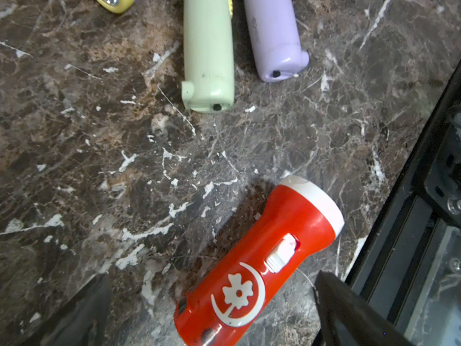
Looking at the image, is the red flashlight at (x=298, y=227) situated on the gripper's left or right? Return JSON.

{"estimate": "right"}

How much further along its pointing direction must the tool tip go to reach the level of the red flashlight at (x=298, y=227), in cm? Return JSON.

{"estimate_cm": 4.0}

